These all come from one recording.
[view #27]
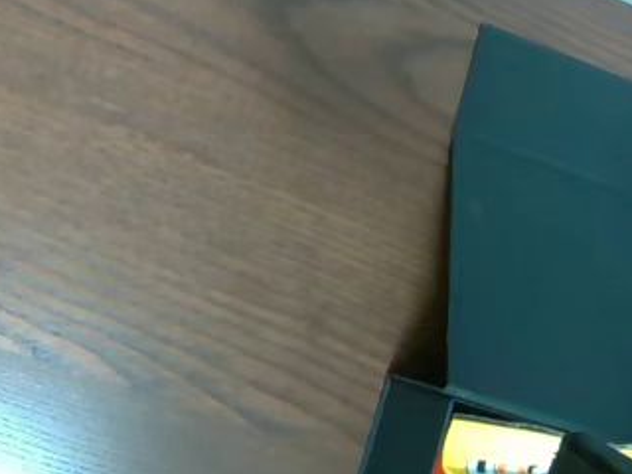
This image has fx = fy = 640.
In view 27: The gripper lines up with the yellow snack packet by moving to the right.
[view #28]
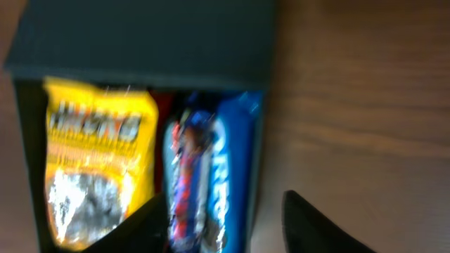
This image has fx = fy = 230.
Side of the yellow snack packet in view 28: left.
